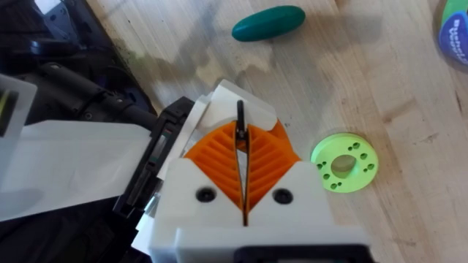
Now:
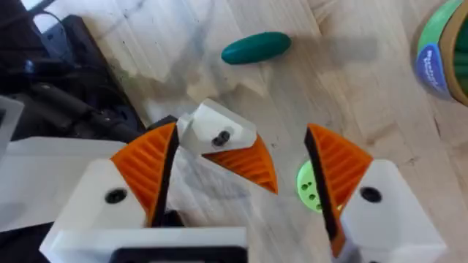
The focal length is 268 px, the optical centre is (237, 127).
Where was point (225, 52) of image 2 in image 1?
[236, 28]
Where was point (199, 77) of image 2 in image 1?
[208, 56]
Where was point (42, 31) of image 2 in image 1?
[44, 12]
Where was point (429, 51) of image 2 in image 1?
[456, 20]
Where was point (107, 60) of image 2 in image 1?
[112, 41]
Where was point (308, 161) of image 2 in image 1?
[322, 140]
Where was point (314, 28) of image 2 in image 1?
[330, 0]
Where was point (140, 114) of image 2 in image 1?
[150, 95]
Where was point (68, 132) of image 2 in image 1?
[80, 114]
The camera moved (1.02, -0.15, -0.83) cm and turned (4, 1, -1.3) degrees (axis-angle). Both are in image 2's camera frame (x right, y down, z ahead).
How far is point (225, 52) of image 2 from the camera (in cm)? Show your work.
Same point in image 1: (236, 28)
Lens distortion: small
With the camera's turn undone = (236, 28) rotated by (-4, -1, 1.3) degrees = (233, 49)
Parallax in x = 233 - 225 = 8 px, too small to triangulate
Estimated depth ≈ 33.9 cm
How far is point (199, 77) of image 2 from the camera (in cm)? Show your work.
Same point in image 1: (208, 56)
Lens distortion: small
With the camera's turn undone = (208, 56) rotated by (-4, -1, 1.3) degrees = (205, 75)
Parallax in x = 205 - 199 = 6 px, too small to triangulate
Estimated depth ≈ 37.7 cm
